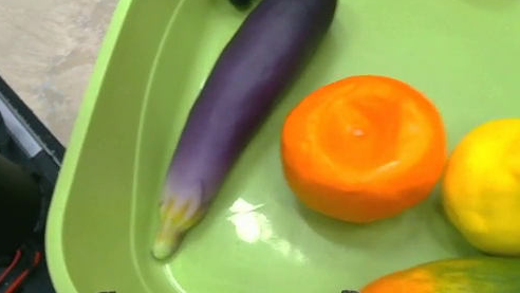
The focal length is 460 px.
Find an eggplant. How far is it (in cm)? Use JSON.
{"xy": [275, 40], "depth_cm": 28.3}
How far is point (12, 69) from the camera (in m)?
0.373
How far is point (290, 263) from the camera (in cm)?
26.5
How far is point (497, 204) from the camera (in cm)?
20.6
